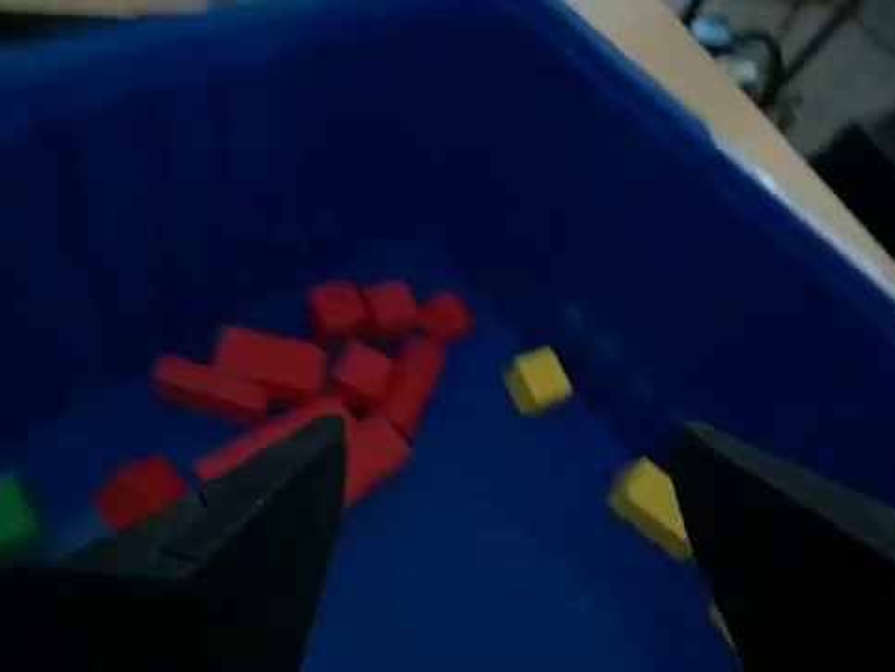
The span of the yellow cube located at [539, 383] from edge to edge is 4 centimeters.
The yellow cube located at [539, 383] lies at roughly 40 centimeters from the camera.
